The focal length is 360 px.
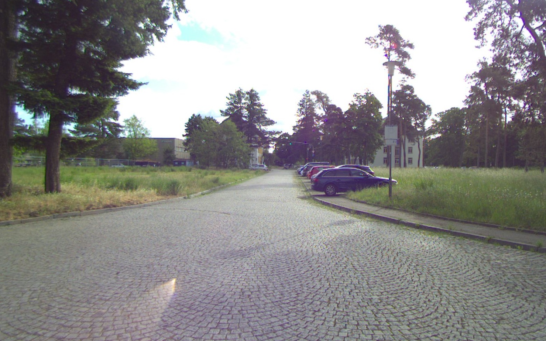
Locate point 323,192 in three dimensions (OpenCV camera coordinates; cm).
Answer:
(279, 117, 2005)

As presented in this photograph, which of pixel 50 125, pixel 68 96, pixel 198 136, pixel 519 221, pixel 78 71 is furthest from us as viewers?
pixel 198 136

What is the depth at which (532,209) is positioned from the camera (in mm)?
9284

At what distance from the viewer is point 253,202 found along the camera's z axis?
14329mm

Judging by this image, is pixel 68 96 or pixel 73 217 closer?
pixel 73 217

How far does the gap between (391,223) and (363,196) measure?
4.76m

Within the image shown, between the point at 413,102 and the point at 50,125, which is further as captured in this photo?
the point at 413,102

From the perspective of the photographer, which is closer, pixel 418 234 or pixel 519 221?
pixel 418 234

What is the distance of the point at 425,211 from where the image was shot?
11204mm

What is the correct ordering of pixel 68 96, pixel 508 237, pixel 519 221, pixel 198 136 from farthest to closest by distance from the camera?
pixel 198 136 → pixel 68 96 → pixel 519 221 → pixel 508 237

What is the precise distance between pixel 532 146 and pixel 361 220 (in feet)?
91.4

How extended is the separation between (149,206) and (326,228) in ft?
23.7

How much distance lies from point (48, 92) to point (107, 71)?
2041 mm

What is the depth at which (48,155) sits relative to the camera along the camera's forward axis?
1298 cm

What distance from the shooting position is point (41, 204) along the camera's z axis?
1110cm

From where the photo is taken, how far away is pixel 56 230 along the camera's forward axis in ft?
27.8

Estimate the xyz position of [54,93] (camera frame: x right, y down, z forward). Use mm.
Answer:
(-7535, -2569, 12713)

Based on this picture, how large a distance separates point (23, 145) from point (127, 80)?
4317 millimetres

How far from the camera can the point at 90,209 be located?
1207cm

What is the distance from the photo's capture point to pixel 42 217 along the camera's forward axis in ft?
35.2

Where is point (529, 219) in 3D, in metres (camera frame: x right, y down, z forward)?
(6.38, 1.17, 8.90)

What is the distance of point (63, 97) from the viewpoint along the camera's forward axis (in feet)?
41.4

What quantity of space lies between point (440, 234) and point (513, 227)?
1961 millimetres
